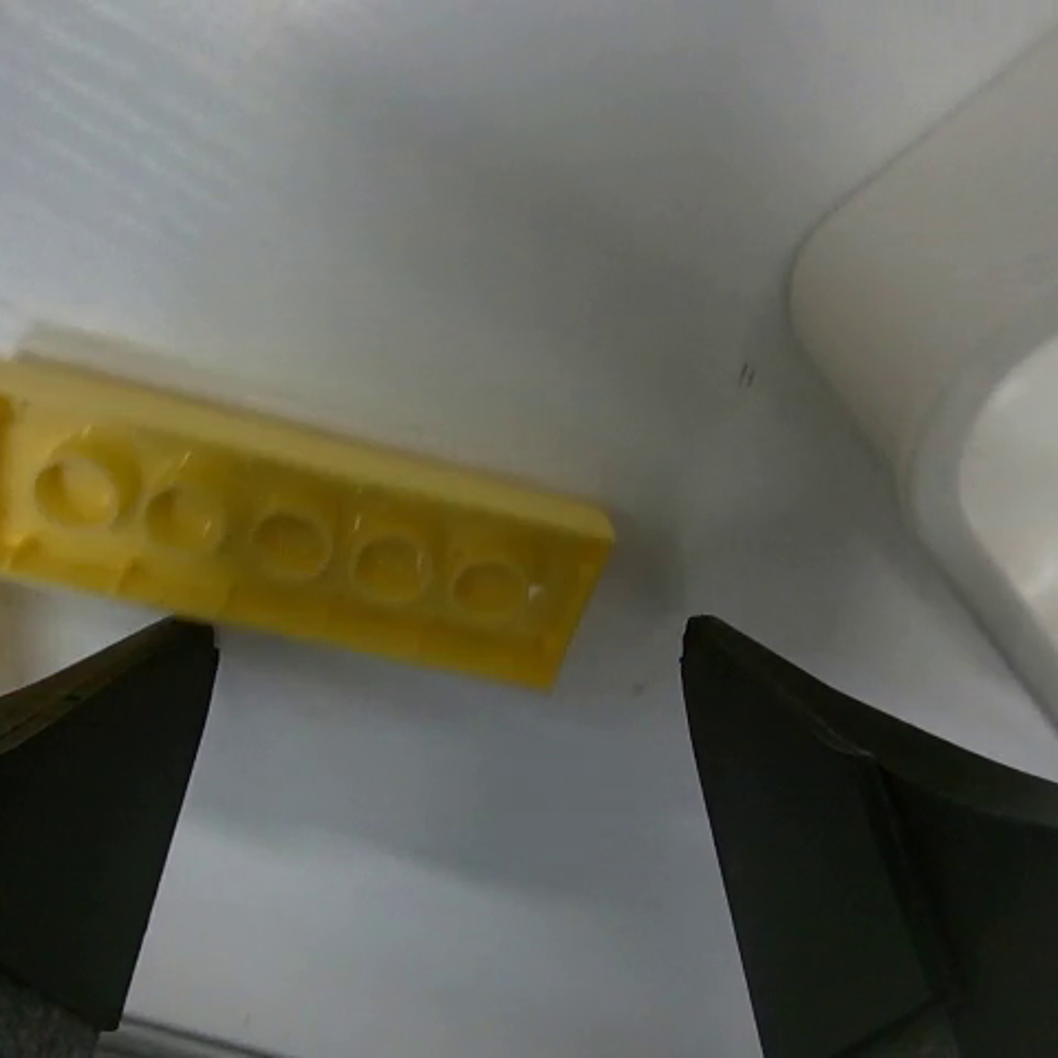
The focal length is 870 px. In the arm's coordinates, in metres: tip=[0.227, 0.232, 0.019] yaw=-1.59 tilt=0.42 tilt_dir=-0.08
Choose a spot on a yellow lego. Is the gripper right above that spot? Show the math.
Yellow lego: at (109, 486)
Spot straight below the gripper: (444, 633)
Gap right in the picture ≈ -0.047 m
Gap up in the picture ≈ 0.034 m
Picture right, in the arm's axes = (cos(yaw), sin(yaw)) = (cos(-1.59), sin(-1.59)) = (-0.019, -1.000)
Picture up, in the arm's axes = (-sin(yaw), cos(yaw)) = (1.000, -0.019)
Move = gap right * picture right + gap up * picture up = -0.047 * (-0.019, -1.000) + 0.034 * (1.000, -0.019) = (0.035, 0.046) m
Target = tip + move = (0.227, 0.232) + (0.035, 0.046) = (0.262, 0.278) m
Length of the move = sqrt(0.035^2 + 0.046^2) = 0.058 m
Lined up (within 0.02 m)? 0.058 >= 0.02, so no
